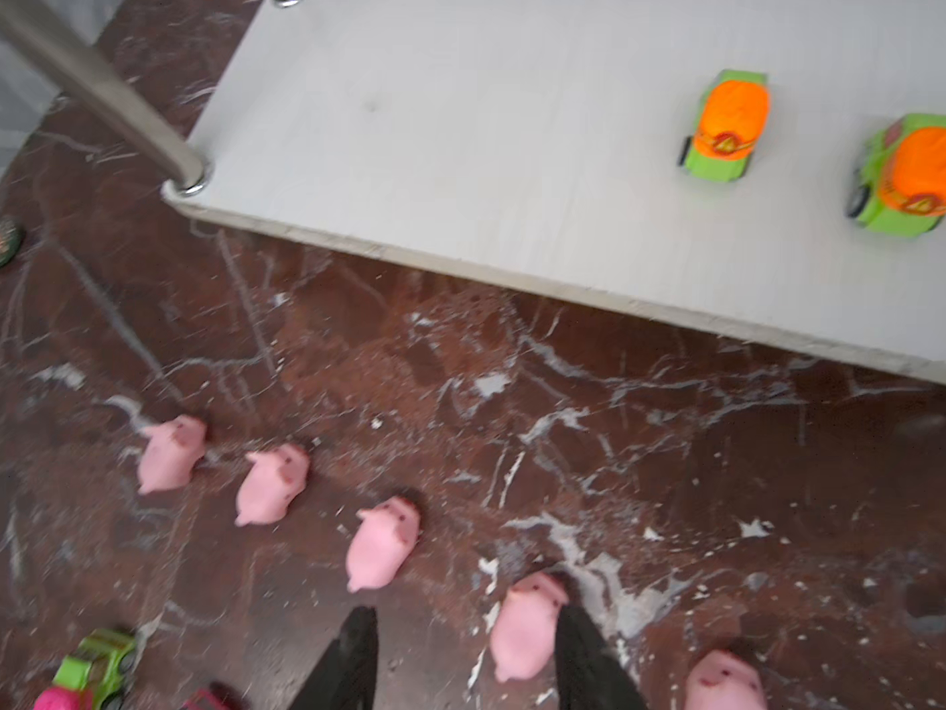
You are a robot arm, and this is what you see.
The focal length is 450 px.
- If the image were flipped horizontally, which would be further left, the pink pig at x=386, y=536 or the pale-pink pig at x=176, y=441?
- The pink pig
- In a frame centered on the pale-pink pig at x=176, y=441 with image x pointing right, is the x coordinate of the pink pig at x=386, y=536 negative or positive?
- Positive
